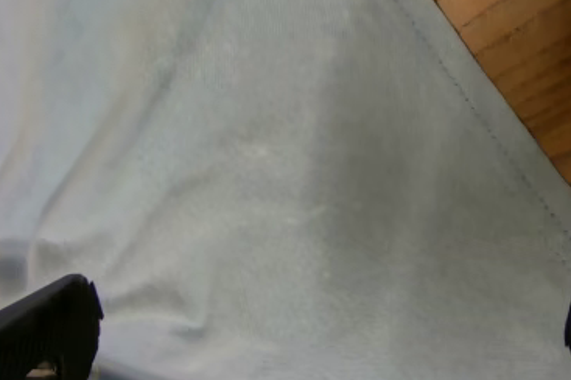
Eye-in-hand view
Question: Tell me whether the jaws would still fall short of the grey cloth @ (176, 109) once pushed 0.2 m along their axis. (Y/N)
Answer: N

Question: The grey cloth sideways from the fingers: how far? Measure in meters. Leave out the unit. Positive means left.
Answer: +0.062

